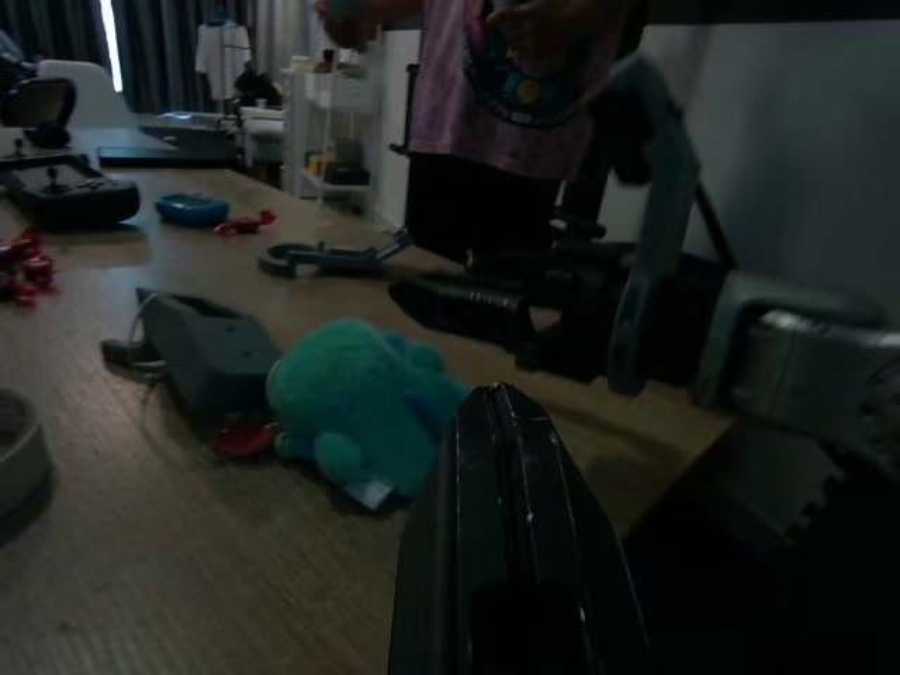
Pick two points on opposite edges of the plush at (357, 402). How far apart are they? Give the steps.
True span ≈ 8.4 cm
Opposite edges: (323, 473), (393, 332)
Span in the image = √((393 − 323)² + (473 − 332)²) = 157 px
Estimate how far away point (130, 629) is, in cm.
19.8
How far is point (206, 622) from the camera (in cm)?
20.4
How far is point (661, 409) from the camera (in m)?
0.37
